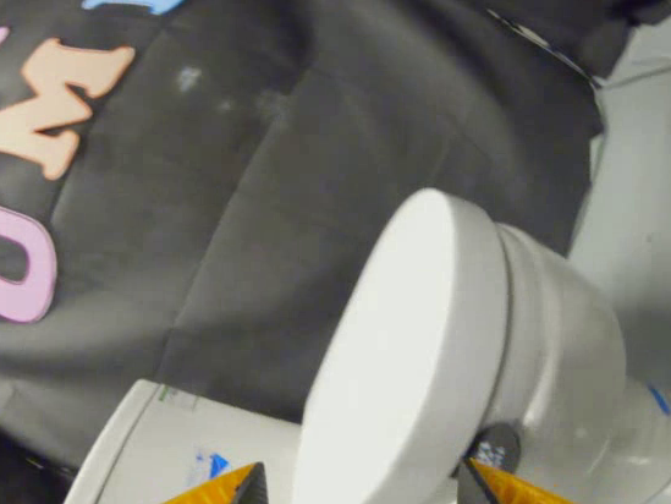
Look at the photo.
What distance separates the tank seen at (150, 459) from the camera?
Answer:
416 mm
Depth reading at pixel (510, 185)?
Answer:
802 mm
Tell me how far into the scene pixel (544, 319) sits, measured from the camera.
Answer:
216 mm
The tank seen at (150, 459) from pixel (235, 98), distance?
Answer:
744 mm
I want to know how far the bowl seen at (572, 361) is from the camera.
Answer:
205 mm
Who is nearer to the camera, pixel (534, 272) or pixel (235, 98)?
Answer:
pixel (534, 272)
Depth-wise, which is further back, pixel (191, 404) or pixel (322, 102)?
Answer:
pixel (322, 102)
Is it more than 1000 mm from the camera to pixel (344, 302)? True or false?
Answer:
false
